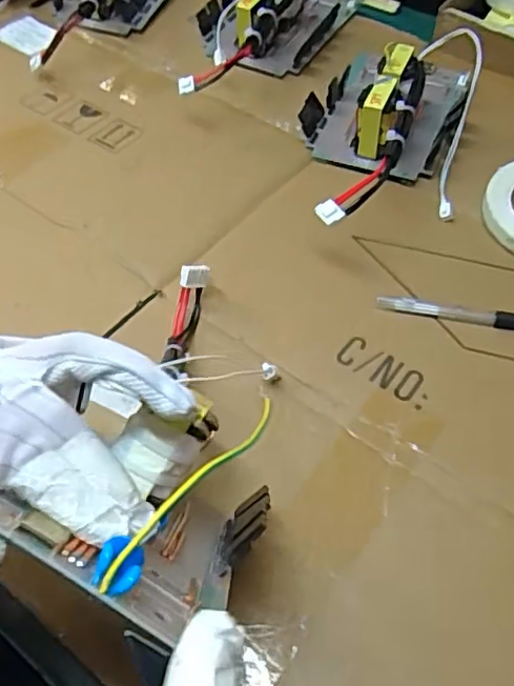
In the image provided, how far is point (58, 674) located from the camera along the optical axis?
32.1 centimetres

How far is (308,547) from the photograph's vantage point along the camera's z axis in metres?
0.343

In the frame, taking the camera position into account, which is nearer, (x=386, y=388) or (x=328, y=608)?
(x=328, y=608)

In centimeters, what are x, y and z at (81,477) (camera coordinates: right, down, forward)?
(-6.0, 4.6, 21.6)

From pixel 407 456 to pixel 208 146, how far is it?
1.074 feet

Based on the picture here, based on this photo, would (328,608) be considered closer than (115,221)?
Yes

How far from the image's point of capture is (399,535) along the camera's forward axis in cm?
34.9

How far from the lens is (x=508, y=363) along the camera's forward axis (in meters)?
0.414

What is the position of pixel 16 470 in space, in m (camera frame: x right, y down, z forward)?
(-0.079, 0.042, 0.207)

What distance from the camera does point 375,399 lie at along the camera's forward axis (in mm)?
400

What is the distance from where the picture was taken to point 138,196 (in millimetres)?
511

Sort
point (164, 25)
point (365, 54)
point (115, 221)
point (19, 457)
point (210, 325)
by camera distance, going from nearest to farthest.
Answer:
point (19, 457) → point (210, 325) → point (115, 221) → point (365, 54) → point (164, 25)

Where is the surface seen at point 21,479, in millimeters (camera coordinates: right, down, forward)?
(-77, 45, 207)

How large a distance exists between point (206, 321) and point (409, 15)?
0.488m

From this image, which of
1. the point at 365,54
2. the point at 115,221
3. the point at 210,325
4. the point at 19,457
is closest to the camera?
the point at 19,457

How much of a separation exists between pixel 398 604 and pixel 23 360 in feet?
0.736

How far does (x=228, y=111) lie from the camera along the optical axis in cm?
58.7

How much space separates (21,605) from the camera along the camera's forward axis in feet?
1.084

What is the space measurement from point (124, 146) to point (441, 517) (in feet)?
1.318

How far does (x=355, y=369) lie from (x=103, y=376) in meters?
0.213

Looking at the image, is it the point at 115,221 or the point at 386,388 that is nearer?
the point at 386,388

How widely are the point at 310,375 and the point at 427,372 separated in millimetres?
77

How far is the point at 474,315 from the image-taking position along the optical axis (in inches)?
17.08
